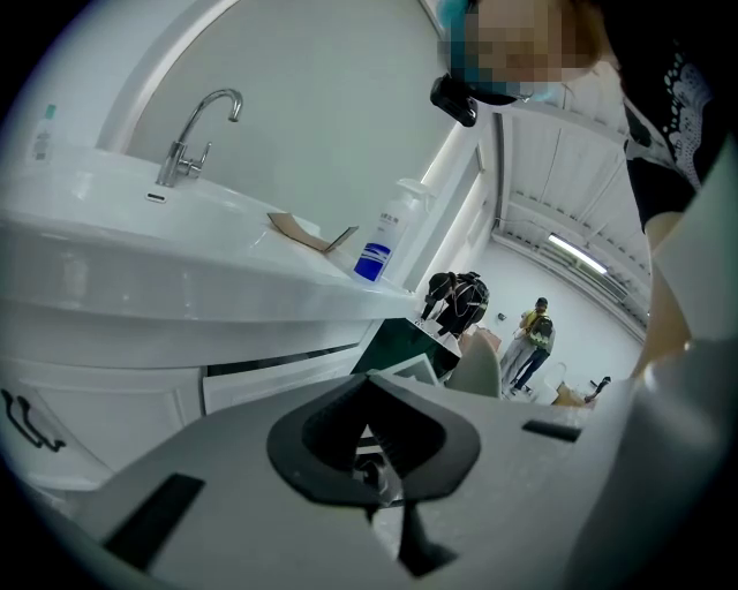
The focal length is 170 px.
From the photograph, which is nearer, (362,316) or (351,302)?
(351,302)

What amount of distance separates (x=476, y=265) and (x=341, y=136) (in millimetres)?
4111

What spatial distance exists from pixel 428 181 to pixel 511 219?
313.0cm

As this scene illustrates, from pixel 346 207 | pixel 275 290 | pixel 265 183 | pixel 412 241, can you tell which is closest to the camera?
pixel 275 290

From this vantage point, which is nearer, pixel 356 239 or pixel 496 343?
pixel 356 239

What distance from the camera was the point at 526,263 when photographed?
10.517ft

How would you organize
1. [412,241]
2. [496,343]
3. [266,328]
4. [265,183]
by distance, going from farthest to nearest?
[496,343] > [412,241] > [265,183] > [266,328]

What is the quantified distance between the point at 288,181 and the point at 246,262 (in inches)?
29.81

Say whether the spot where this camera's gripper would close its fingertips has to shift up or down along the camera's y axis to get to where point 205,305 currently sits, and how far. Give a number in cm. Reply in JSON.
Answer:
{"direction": "up", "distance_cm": 4.5}

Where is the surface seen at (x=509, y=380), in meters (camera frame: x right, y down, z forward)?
(2.511, 1.547, 2.372)

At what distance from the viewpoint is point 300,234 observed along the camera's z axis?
0.498 metres

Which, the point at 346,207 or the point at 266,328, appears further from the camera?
the point at 346,207

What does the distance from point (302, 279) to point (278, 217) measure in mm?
440

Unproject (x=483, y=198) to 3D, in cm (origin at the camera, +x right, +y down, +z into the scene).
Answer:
(174.9, -141.8, 212.6)

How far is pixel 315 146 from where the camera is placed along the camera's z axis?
0.625 m

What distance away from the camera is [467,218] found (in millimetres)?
2125

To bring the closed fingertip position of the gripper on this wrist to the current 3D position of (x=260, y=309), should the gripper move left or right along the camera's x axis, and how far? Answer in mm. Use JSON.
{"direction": "left", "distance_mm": 94}

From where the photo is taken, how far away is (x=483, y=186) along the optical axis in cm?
198.5

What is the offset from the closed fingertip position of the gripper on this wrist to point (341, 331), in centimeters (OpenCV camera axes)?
(-5.3, 1.6, 20.4)

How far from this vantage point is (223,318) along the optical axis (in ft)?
0.355

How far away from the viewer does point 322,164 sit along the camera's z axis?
69.7 centimetres

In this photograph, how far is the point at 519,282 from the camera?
3290 mm

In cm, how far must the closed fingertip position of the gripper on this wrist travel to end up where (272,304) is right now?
10.0

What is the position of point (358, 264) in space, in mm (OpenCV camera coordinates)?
(-18, -62, 367)

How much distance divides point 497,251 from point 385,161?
156.24 inches

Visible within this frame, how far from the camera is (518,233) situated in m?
3.244

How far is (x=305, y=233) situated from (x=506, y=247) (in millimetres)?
4664
